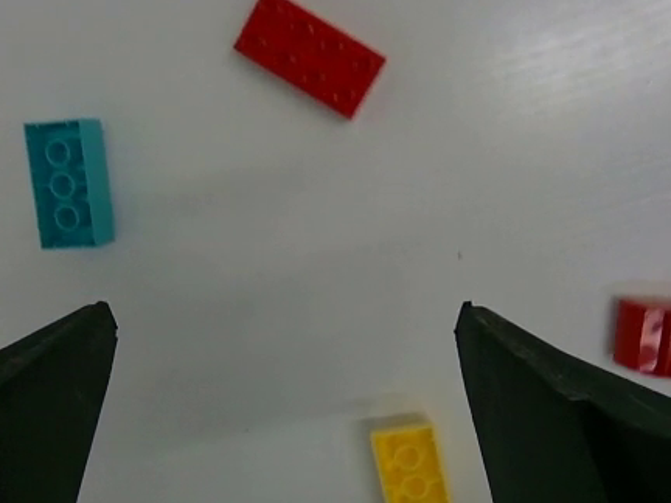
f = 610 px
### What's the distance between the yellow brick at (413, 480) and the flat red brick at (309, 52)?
approx. 8.3in

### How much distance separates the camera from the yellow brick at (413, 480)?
approx. 11.9in

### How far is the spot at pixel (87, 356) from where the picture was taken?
approx. 5.1in

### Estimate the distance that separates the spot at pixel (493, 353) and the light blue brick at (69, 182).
approx. 9.6in

